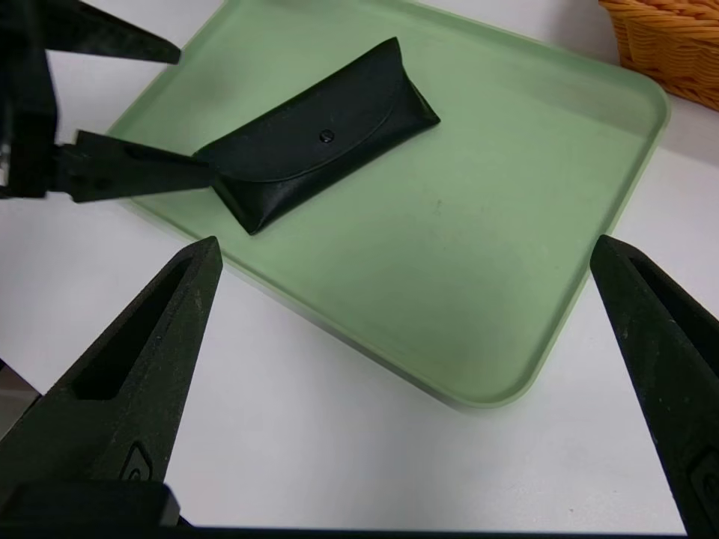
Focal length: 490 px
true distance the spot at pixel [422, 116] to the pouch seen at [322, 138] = 0.078 meters.
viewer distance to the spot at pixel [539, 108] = 0.361 meters.
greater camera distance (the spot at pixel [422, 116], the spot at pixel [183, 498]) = The spot at pixel [422, 116].
